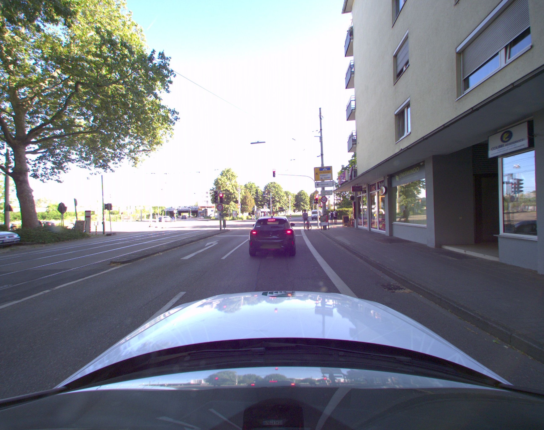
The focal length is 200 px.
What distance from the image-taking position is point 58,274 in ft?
17.3

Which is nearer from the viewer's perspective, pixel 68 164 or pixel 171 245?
pixel 171 245

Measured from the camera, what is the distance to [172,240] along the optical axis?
491 inches

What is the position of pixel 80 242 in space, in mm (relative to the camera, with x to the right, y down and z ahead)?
(-13233, 1900, 13762)

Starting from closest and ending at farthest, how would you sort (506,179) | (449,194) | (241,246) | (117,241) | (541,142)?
(541,142), (506,179), (449,194), (241,246), (117,241)

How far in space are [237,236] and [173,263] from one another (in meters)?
7.42

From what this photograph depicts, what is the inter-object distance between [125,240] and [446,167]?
16.9 m

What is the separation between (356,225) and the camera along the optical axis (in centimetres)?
1677

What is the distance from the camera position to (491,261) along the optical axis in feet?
16.1

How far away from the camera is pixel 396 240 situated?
9.02 metres

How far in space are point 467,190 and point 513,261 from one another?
315cm

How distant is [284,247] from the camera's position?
23.2 feet

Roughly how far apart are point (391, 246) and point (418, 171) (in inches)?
128

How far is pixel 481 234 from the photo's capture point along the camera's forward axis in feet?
23.3

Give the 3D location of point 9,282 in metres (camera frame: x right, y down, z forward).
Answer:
(-6.24, 1.59, 4.76)

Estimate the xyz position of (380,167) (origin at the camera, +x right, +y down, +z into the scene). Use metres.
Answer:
(4.46, -1.96, 8.68)

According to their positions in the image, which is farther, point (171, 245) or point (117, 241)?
point (117, 241)

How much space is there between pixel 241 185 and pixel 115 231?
1612 inches

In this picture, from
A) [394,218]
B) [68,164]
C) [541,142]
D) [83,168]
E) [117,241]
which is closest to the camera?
[541,142]

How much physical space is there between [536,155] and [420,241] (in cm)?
479

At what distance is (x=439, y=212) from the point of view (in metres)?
7.02

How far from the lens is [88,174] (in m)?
20.2

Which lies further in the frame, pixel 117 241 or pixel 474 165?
pixel 117 241
